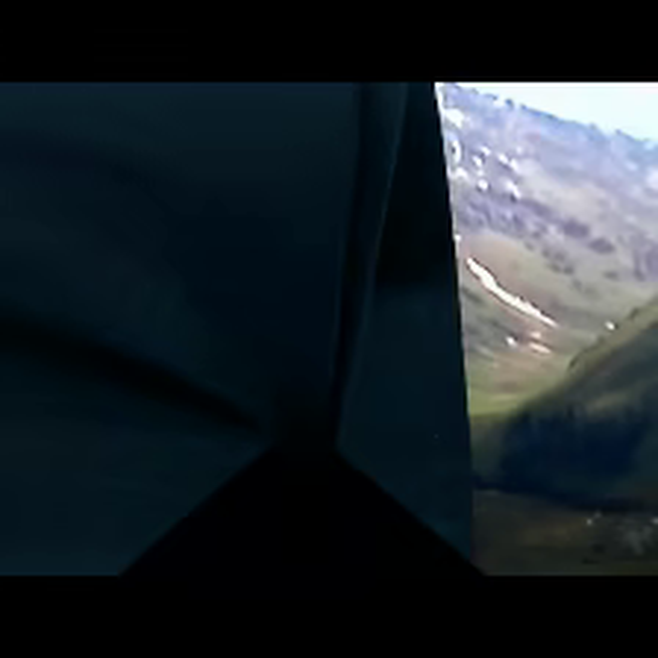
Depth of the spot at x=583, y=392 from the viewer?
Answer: Around 27.5 centimeters.
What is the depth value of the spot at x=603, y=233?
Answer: Around 25.1 centimeters.
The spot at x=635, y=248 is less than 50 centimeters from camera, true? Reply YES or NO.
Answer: YES.
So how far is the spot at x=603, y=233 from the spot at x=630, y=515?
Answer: Around 12.6 centimeters.
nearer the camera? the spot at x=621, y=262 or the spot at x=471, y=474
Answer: The spot at x=621, y=262.
